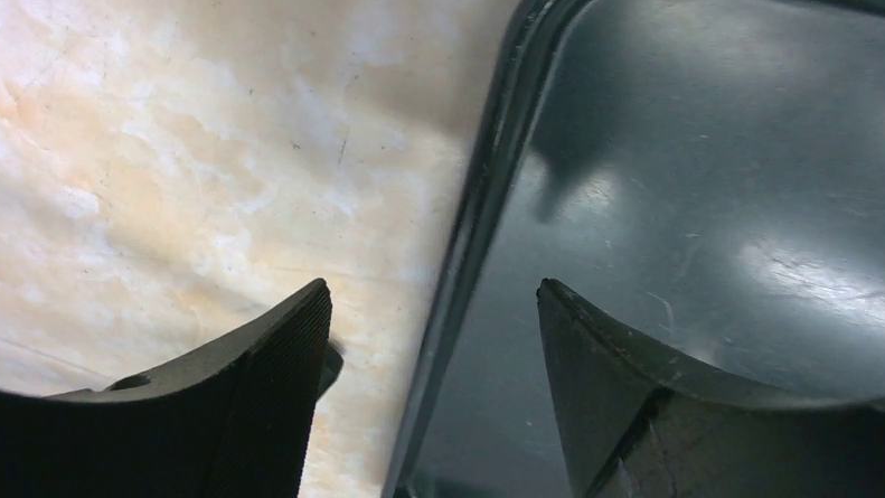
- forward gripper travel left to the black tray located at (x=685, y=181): 2.4 centimeters.
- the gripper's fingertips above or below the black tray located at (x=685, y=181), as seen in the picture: Below.
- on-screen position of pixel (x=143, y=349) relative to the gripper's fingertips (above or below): Below.
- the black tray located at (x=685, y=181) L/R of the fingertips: Right.
